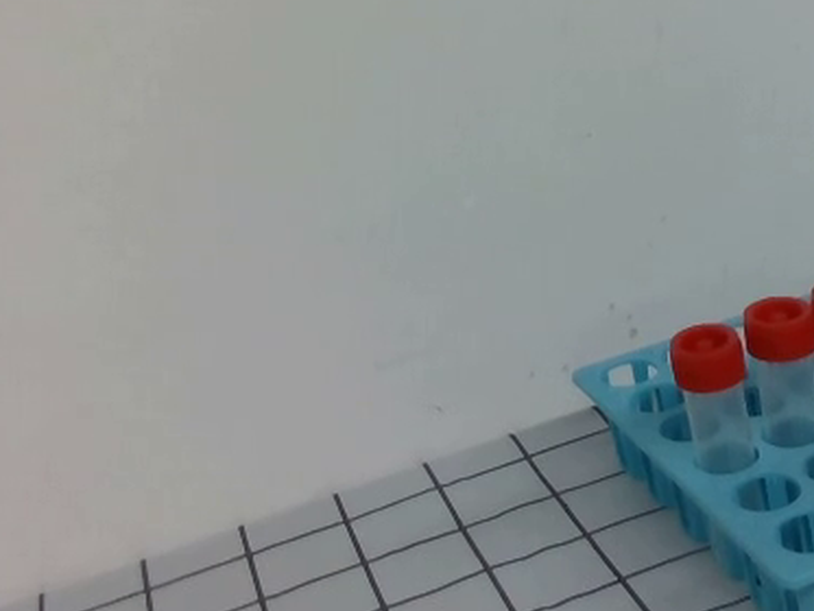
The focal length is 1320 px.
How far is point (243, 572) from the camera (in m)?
0.595
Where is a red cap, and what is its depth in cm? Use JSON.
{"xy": [708, 352], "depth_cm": 49.8}
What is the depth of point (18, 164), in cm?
55.7
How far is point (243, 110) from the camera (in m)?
0.585
